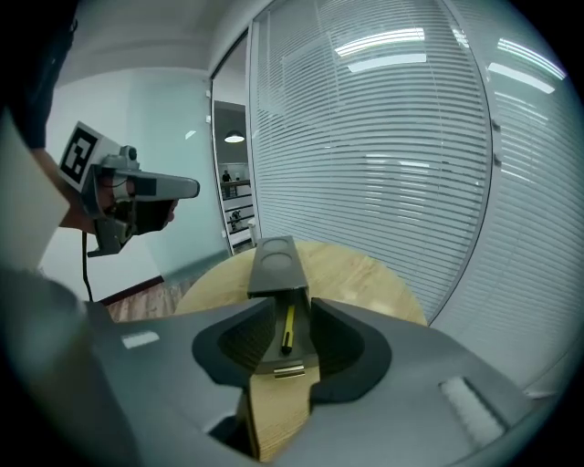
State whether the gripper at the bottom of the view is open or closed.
The gripper is partly open, with a gap between its dark fingers.
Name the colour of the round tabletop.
Light tan
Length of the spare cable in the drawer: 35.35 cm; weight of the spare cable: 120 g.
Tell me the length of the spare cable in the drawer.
The spare cable in the drawer is 35.35 cm long.
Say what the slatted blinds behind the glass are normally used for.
They are normally used to block light and give privacy.
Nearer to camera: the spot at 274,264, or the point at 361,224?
That would be the spot at 274,264.
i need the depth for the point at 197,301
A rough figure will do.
The camera is 29 centimeters from the point at 197,301.
